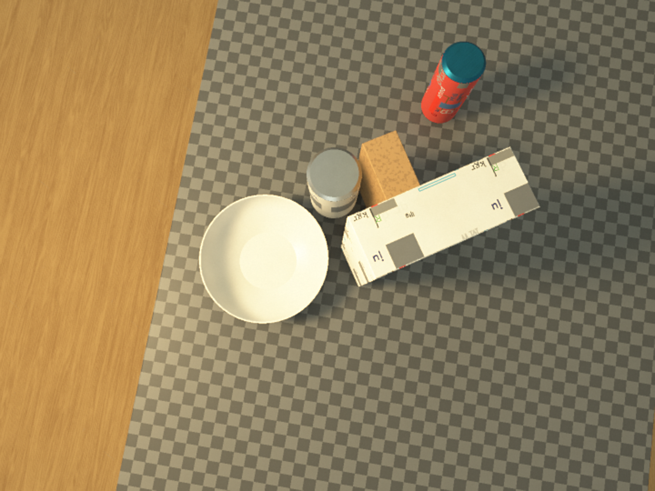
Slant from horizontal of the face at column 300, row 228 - 33°
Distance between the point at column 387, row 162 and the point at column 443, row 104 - 6.4 inches
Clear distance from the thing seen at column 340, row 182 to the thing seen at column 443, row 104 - 5.7 inches
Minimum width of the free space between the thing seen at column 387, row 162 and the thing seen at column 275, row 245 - 2.9 inches
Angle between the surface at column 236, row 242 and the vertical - 65°
